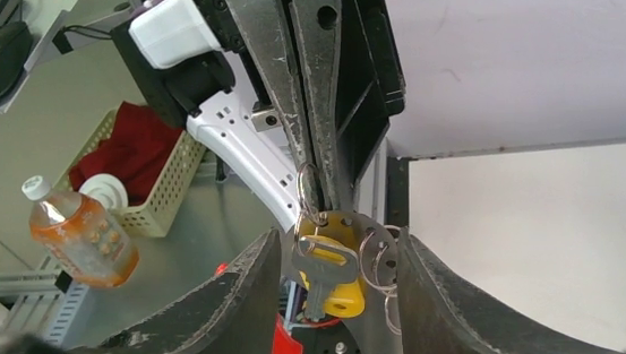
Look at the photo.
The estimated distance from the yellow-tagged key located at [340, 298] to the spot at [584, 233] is 581 millimetres.
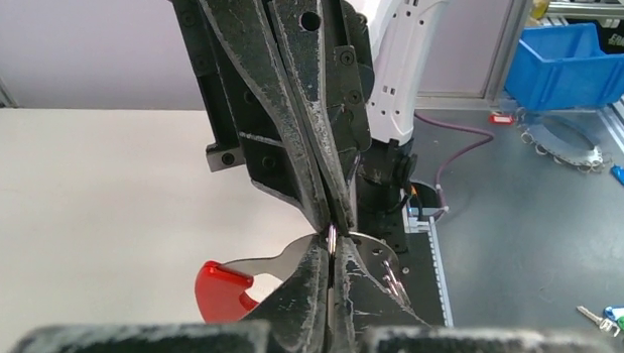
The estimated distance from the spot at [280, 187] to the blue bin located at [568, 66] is 793 millimetres.
